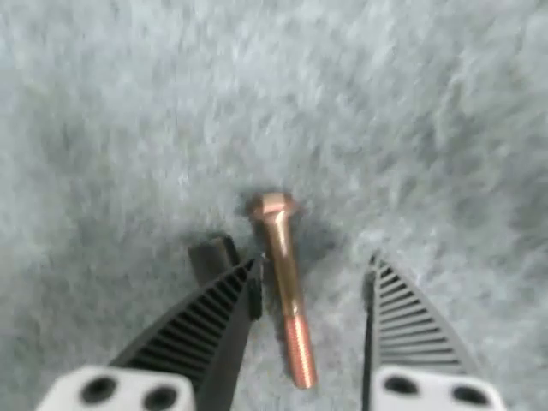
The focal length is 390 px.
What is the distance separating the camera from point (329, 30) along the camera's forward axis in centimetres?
15.1

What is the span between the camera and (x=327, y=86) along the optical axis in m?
0.150

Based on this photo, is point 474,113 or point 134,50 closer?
point 474,113

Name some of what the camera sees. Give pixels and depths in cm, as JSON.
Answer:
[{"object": "copper bolt", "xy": [282, 282], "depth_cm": 14.2}]

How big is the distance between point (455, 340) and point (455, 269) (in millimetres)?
57

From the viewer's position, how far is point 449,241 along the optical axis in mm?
137

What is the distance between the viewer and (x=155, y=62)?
0.165m

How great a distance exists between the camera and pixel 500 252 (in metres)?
0.134

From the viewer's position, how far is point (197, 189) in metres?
0.158

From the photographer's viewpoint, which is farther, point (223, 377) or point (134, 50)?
point (134, 50)

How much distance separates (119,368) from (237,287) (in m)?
0.043

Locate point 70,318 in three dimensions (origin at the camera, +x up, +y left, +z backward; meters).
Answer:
(-0.048, 0.087, -0.166)

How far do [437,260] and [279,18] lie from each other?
11.1 cm

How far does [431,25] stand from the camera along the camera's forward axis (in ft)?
0.470

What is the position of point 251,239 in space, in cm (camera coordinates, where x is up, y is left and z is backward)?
(-1.3, 0.9, -15.2)

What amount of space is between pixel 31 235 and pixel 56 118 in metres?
0.053

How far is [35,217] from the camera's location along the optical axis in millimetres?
172

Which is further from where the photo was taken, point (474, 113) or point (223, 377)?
point (474, 113)
